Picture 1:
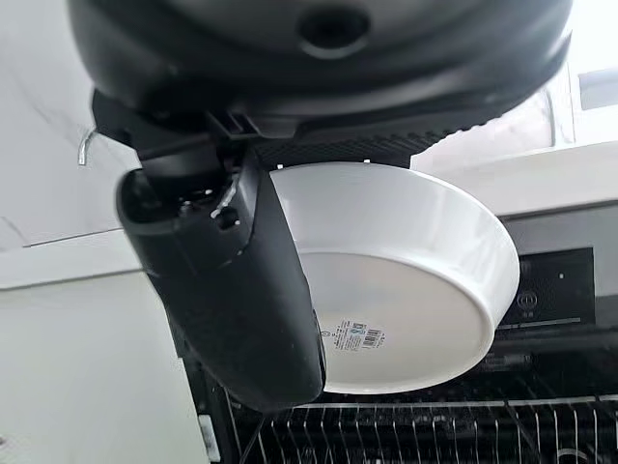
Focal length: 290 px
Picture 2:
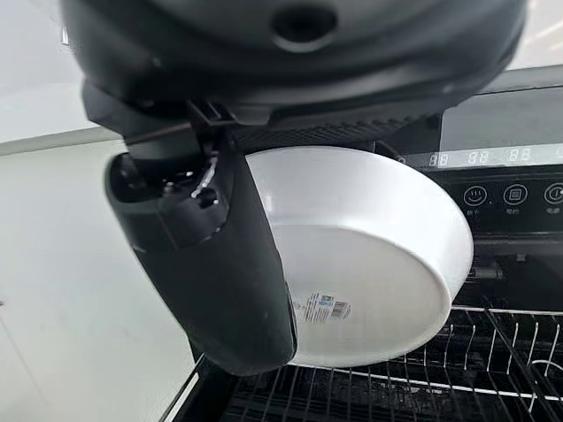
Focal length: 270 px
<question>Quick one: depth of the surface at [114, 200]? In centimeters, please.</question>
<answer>5.3 centimetres</answer>
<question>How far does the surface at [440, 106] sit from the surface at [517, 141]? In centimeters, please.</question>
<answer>16.5 centimetres</answer>
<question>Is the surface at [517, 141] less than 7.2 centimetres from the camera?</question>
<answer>no</answer>
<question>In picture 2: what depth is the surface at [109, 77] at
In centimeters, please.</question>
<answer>4.9 centimetres</answer>
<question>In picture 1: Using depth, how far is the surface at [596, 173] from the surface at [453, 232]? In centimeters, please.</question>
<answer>14.6 centimetres</answer>
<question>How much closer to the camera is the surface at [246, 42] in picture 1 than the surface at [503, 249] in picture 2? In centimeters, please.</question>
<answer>15.7 centimetres</answer>
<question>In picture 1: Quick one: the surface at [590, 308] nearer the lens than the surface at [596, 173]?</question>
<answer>no</answer>
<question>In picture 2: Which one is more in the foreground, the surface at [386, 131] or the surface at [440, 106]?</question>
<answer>the surface at [440, 106]</answer>
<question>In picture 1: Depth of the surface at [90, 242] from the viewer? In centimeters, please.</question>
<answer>27.3 centimetres</answer>
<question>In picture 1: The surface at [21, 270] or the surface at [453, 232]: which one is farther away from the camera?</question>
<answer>the surface at [21, 270]</answer>
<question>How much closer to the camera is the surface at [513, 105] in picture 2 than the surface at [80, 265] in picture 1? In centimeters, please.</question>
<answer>11.5 centimetres</answer>
